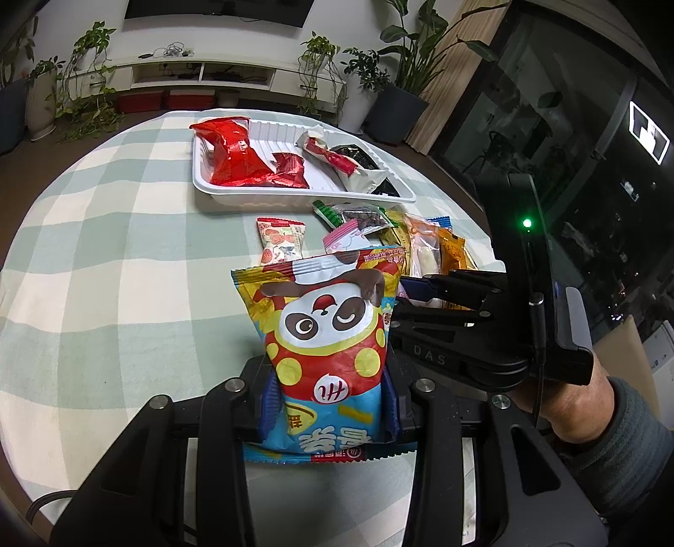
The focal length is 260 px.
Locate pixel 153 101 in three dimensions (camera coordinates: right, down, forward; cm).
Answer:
(-133.5, -128.6, 133.0)

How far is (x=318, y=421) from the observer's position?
84 mm

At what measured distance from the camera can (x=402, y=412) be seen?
7.1 cm

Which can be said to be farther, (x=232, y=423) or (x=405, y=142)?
(x=405, y=142)

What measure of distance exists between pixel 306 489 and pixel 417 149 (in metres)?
2.979

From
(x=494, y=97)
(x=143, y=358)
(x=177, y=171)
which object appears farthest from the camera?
(x=494, y=97)

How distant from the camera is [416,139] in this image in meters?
2.443

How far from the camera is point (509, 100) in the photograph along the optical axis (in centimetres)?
198.6

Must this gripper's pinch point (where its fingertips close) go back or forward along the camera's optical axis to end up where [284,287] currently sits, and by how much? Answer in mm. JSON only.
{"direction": "back", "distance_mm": 28}

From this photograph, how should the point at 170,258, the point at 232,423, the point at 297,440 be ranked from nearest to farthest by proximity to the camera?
the point at 232,423
the point at 297,440
the point at 170,258

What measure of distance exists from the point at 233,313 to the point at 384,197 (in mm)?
241

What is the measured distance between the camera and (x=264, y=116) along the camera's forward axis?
48.1 centimetres

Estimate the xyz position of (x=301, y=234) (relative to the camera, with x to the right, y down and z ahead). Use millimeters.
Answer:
(-28, -35, 254)

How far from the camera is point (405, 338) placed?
0.452 feet

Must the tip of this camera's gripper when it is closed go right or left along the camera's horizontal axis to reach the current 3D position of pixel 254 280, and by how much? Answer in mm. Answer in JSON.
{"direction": "left", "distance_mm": 31}

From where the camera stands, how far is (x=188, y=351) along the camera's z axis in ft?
0.497

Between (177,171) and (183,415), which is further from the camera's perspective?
(177,171)

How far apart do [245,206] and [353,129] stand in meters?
2.208

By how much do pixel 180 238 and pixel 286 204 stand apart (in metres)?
0.122

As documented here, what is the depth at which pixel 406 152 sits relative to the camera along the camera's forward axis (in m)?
2.378

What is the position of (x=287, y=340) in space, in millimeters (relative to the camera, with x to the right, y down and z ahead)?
(-15, 26, 93)

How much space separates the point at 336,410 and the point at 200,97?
87.19 inches

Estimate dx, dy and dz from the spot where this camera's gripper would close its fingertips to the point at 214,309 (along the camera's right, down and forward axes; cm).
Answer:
(-8.5, -0.5, 4.9)

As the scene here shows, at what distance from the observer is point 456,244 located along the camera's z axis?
0.267m

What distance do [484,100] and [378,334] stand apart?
3.317 meters

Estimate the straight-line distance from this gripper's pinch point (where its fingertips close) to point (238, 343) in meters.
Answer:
0.076

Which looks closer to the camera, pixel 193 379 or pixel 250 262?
pixel 193 379
